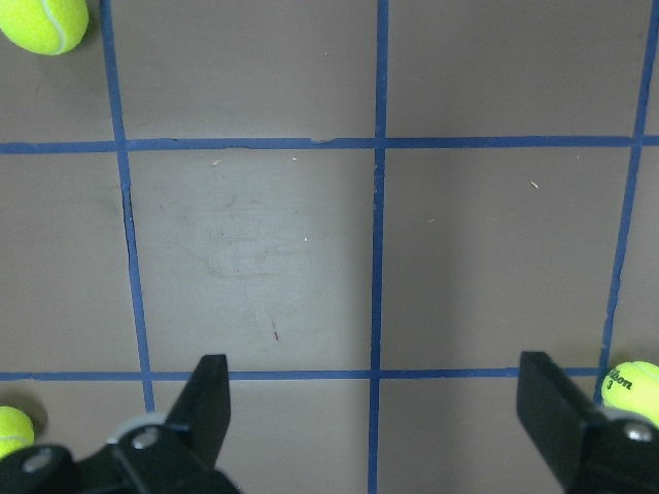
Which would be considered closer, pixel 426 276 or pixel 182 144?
pixel 182 144

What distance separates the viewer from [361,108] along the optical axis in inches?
17.20

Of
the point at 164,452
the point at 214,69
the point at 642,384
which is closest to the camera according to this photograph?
the point at 164,452

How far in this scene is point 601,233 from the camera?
46.9cm

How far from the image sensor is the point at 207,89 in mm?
431

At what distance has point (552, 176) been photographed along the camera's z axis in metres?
0.454

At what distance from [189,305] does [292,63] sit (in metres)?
0.254

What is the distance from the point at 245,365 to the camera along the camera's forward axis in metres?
0.503

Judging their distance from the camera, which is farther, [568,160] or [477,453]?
[477,453]

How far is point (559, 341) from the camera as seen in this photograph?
499 millimetres

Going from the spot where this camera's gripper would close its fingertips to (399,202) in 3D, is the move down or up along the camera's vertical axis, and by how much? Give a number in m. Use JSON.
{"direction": "up", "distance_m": 0.080}

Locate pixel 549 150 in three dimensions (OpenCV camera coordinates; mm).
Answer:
(197, -88, 448)

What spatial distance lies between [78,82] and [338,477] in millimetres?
479

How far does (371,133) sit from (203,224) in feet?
0.595

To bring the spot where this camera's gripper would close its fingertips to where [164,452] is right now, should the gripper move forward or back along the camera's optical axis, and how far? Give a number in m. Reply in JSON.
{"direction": "back", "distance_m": 0.064}

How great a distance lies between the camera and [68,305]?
483mm

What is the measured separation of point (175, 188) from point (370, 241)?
7.54 inches

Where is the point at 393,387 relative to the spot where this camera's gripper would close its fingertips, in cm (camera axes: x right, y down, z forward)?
(4.8, 11.2, 35.2)

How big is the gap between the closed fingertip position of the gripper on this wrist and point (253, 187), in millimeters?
323

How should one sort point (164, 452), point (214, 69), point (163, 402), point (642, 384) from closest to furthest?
point (164, 452) < point (214, 69) < point (642, 384) < point (163, 402)

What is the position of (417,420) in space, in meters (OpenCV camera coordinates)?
(0.086, 0.190, 0.522)

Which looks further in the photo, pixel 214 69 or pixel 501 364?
pixel 501 364

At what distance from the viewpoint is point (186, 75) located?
428 mm

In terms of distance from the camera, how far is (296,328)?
49.3 cm

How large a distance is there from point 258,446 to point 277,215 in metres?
0.259

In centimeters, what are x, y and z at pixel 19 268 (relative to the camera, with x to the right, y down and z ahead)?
(-31.4, 2.3, 47.2)

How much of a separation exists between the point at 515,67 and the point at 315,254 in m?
0.250
